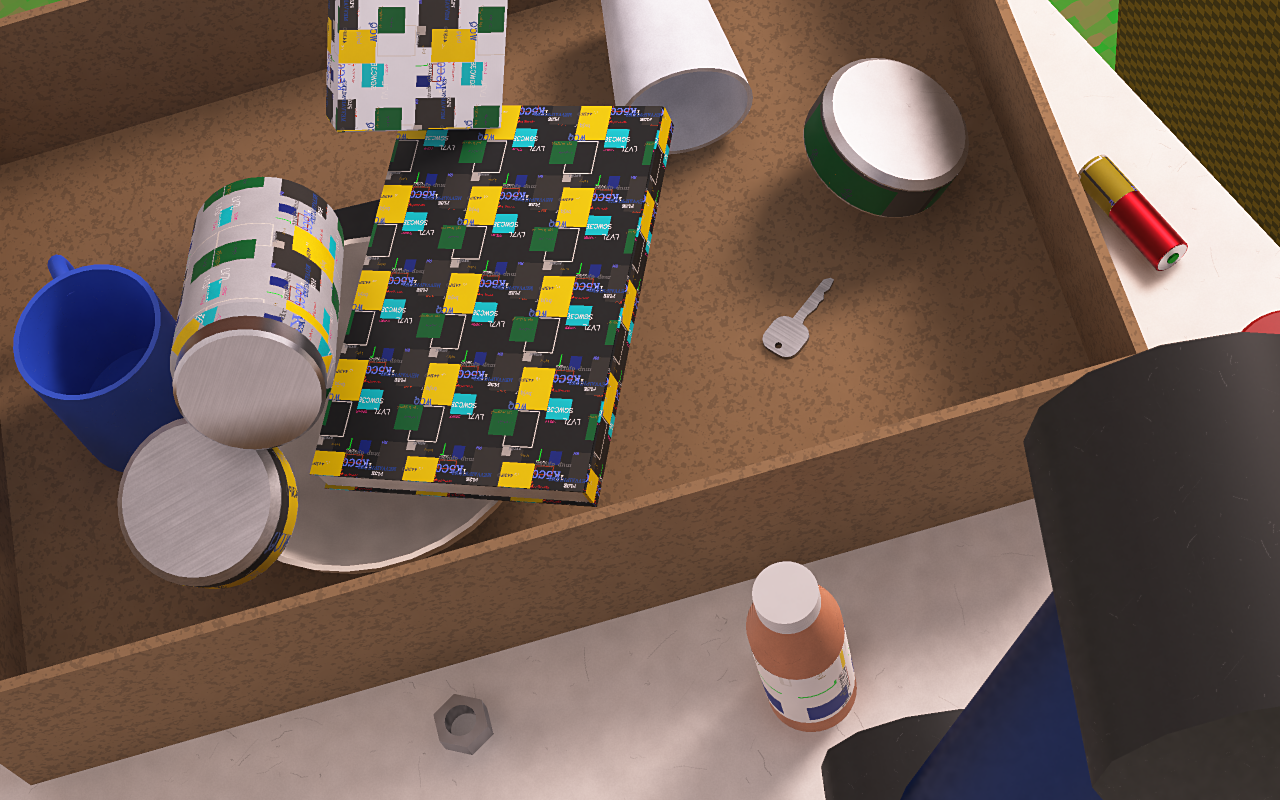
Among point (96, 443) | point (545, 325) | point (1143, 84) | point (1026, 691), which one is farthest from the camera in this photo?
point (1143, 84)

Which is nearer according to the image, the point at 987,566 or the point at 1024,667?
the point at 1024,667

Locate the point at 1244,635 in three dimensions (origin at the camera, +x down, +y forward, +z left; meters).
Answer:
(0.060, 0.558, -0.155)

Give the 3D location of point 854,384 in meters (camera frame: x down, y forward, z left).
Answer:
(-0.008, 1.160, -0.115)

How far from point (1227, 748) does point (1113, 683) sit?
3.4cm

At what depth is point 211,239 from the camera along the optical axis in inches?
42.64

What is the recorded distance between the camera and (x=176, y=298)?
125.4 centimetres

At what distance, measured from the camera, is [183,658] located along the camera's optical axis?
1.04 m

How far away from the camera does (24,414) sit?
1.24 metres

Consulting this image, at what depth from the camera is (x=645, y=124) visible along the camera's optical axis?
113.5 centimetres

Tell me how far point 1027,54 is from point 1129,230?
125 mm

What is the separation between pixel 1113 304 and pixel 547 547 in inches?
11.54

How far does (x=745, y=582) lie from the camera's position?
3.684ft

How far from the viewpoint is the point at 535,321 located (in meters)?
1.10

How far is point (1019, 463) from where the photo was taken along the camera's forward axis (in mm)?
1076

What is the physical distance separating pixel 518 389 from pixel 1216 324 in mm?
371

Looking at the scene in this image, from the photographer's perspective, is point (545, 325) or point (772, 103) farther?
point (772, 103)
